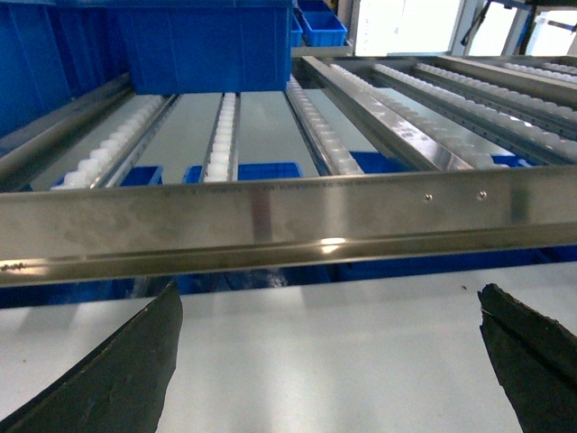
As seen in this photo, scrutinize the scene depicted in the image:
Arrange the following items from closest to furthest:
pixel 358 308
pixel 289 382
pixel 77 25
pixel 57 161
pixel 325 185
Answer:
pixel 325 185 → pixel 289 382 → pixel 358 308 → pixel 57 161 → pixel 77 25

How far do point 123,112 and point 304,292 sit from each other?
52.4 cm

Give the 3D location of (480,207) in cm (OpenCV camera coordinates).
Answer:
(17.8, -1.9, 35.4)

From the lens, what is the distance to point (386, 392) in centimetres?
34.9

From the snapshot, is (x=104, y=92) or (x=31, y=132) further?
(x=104, y=92)

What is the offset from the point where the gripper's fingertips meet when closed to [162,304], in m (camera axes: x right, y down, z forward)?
(-0.042, -0.003, -0.011)

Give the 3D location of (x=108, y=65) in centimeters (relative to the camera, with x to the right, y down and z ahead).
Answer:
(-39.6, -33.9, 76.0)

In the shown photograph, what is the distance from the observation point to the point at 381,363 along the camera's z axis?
1.220 ft

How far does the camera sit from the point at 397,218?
0.346m

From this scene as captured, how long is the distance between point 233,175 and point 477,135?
0.494m

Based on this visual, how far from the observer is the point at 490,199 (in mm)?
351

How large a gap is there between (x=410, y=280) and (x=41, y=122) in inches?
20.76

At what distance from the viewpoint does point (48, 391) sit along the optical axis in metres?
0.075

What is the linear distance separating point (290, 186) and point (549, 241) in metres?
0.293

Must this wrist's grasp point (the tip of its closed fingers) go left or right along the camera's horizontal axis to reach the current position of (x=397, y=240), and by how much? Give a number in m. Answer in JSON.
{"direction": "right", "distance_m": 0.089}

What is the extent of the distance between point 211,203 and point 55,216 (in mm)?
127

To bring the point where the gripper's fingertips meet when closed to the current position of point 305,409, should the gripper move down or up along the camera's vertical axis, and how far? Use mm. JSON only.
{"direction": "down", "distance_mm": 146}

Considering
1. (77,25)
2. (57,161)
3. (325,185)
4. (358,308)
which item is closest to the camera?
(325,185)

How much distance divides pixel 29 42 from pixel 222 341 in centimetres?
51.9

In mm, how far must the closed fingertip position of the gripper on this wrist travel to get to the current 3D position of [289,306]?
332

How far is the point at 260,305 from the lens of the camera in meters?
0.424

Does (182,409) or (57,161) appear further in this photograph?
(57,161)

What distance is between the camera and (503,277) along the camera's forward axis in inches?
18.62

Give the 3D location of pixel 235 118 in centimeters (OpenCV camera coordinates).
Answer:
(-10.7, -18.7, 63.2)

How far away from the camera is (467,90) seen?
0.926m

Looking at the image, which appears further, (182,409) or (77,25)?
(77,25)

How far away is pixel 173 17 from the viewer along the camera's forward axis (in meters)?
0.661
